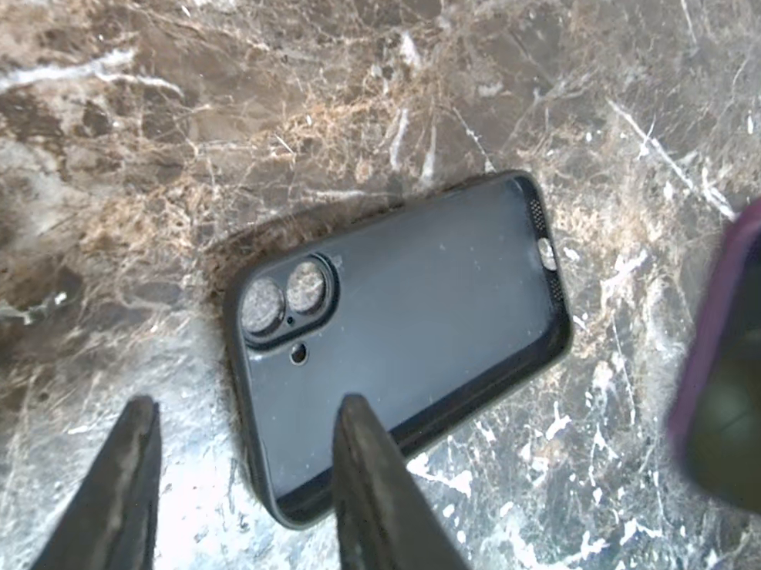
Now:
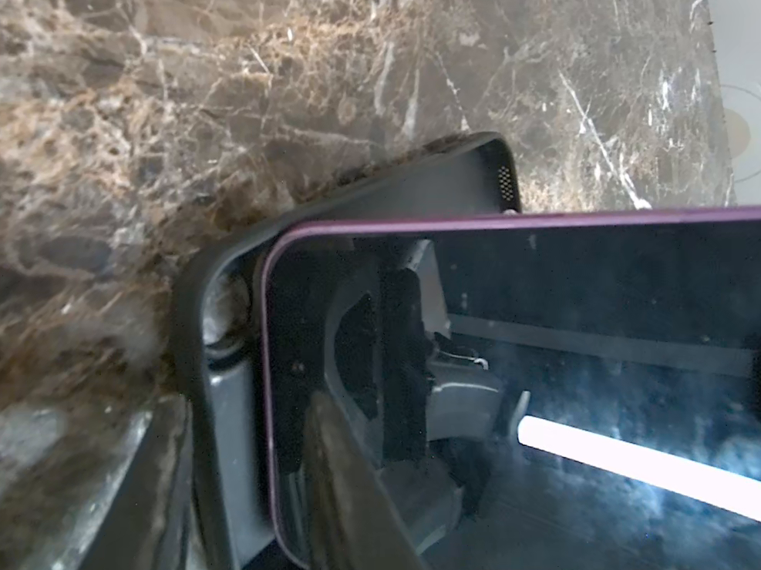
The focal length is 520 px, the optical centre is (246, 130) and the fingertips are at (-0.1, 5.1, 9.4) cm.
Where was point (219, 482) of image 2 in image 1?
[257, 434]
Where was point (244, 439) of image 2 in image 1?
[279, 401]
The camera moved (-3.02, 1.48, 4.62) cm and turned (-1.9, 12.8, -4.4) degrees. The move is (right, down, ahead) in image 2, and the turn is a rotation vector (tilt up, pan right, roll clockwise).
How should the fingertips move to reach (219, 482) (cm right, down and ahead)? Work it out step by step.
Match in image 1: (257, 434)
Lens distortion: small
With the camera's turn undone = (257, 434) rotated by (1.9, -12.8, 4.4) degrees = (117, 414)
Shift in x = 117 − 219 = -102 px
Pixels from centre = 117 − 246 = -129 px
Depth = (focal length × move right − pixels from centre × move ahead) / shift = (520 × (-3.02) − (-129) × 4.62) / (-102) = (-1570.4 − (-595.98)) / (-102) = -974.42 / (-102) = 9.6 cm
Right of the camera ≈ -0.5 cm
Down from the camera ≈ 6.1 cm
From the fingertips = (right, down, depth) − fingertips = (-0.5, 6.1, 9.6) − (-0.1, 5.1, 9.4) = (-0.4, 1.0, 0.2) cm
Would closing now pinch that exact spot? yes
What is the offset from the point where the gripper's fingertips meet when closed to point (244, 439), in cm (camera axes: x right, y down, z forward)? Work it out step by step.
Match in image 1: (279, 401)
Lens distortion: small
With the camera's turn undone = (279, 401) rotated by (1.9, -12.8, 4.4) degrees = (142, 381)
Shift in x = 142 − 244 = -102 px
Pixels from centre = 142 − 246 = -104 px
Depth = (focal length × move right − pixels from centre × move ahead) / shift = (520 × (-3.02) − (-104) × 4.62) / (-102) = (-1570.4 − (-480.48)) / (-102) = -1089.92 / (-102) = 10.7 cm
Right of the camera ≈ 0.0 cm
Down from the camera ≈ 6.0 cm
From the fingertips = (right, down, depth) − fingertips = (0.0, 6.0, 10.7) − (-0.1, 5.1, 9.4) = (0.1, 0.9, 1.3) cm
Would closing now pinch that exact spot? maybe
